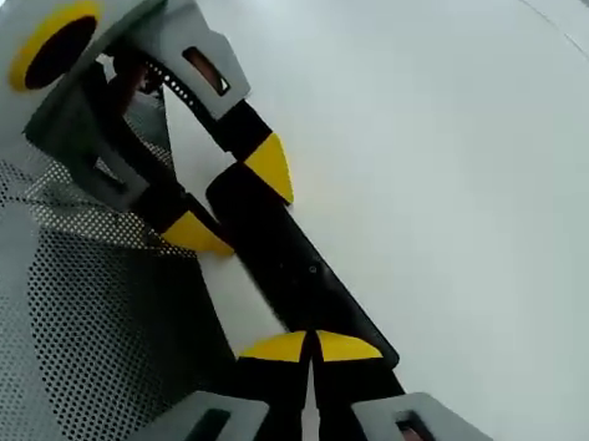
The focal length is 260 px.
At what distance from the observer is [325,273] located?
0.136m

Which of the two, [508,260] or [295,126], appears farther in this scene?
[295,126]

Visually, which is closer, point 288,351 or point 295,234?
point 288,351

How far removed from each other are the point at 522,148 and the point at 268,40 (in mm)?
252

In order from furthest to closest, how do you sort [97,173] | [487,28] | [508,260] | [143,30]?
[487,28], [508,260], [97,173], [143,30]

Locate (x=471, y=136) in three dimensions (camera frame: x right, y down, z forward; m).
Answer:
(0.124, -0.059, 0.148)

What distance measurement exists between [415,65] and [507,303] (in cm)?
19.4

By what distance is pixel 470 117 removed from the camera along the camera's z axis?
5.97 inches

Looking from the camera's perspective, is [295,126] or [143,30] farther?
[295,126]

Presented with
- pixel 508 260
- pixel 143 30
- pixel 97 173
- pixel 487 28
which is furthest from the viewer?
pixel 487 28

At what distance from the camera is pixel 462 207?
0.448ft

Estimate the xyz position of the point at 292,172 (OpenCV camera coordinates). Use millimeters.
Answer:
(-2, -31, 168)

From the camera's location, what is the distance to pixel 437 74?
0.168 m

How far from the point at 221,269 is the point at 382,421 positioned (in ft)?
0.434

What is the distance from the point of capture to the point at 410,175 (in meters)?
0.150

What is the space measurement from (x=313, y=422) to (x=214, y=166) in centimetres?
18.2

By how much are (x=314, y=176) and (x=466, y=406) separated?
17.6cm

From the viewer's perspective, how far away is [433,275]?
0.427 feet

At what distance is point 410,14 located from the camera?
199mm

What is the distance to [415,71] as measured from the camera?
173mm

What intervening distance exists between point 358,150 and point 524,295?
147mm

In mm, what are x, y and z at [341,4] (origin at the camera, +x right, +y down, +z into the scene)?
(50, -249, 223)

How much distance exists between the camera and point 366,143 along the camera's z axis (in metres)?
0.162
